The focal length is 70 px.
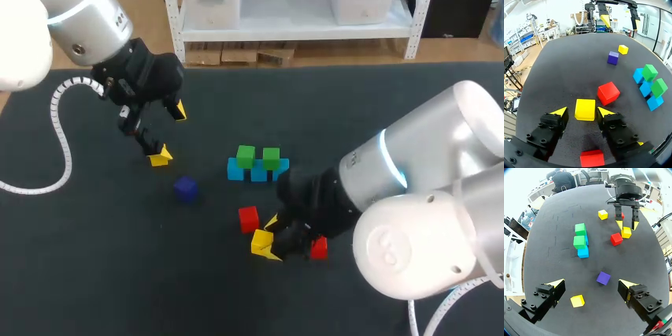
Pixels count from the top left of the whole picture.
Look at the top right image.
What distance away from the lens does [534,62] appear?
0.833 feet

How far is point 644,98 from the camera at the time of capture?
0.142m

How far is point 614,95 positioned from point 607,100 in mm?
14

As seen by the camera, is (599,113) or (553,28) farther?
(553,28)

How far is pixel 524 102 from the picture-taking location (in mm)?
138

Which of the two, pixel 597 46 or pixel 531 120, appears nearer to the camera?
pixel 531 120

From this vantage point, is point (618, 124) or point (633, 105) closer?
point (618, 124)

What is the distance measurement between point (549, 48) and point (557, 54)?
0.343ft

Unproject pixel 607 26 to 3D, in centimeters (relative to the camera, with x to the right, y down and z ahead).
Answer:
(5.5, -15.0, 14.7)

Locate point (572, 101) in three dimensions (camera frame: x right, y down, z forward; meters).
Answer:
(-0.033, 0.036, 0.147)

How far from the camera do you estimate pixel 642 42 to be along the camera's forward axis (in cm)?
262.7

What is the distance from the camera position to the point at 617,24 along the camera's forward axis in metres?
3.222

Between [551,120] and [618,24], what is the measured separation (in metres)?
5.255

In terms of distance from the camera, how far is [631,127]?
0.106 metres

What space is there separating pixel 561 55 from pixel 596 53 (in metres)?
0.143

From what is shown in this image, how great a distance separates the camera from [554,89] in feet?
0.542

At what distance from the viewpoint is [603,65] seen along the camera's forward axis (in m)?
0.219

